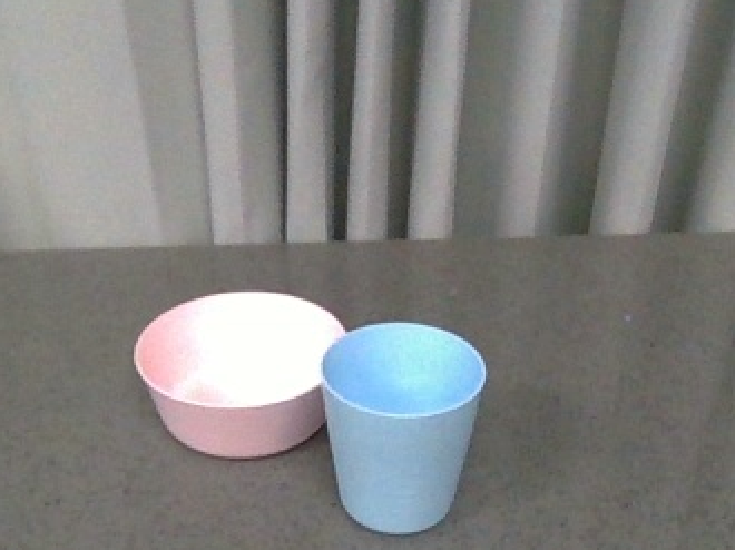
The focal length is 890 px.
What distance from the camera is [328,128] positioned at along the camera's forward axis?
2.260 feet

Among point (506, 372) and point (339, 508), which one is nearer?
point (339, 508)

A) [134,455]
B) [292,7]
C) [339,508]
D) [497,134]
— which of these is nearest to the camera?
[339,508]

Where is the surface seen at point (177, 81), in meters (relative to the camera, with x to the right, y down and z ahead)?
(-0.141, -0.142, 0.666)

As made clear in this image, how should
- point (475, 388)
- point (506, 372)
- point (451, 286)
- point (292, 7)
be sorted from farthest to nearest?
1. point (451, 286)
2. point (292, 7)
3. point (506, 372)
4. point (475, 388)

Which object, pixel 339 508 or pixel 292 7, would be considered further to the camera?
pixel 292 7

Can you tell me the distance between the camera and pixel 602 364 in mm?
578

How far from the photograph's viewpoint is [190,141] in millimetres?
689

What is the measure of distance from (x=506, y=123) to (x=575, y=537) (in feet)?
1.215

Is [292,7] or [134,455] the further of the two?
[292,7]

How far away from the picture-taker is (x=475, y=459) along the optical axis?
48.7 cm

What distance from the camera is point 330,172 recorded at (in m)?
0.714

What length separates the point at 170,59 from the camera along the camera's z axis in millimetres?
657

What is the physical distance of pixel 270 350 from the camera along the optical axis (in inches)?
21.69

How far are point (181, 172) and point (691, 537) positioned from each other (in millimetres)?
457

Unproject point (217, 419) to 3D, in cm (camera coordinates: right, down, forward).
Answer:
(-7.9, 7.6, 45.8)

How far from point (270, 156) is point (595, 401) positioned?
1.039ft

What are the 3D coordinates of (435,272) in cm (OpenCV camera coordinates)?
(5.2, -0.1, 69.4)

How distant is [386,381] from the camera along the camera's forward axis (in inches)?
17.93

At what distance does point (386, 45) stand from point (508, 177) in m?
0.152

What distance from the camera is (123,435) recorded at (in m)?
0.498

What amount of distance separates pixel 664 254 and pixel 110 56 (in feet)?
1.488

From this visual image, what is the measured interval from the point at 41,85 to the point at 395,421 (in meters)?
0.430
